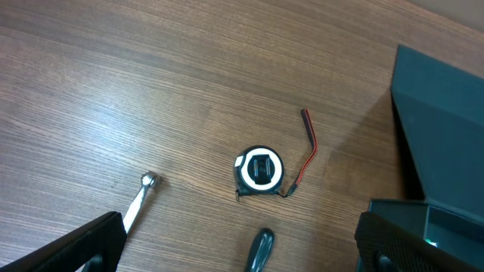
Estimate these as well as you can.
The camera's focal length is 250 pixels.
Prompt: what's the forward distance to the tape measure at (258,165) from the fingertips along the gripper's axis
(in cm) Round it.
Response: 15

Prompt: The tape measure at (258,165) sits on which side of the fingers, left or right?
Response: right

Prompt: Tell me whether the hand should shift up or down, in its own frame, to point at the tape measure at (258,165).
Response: down

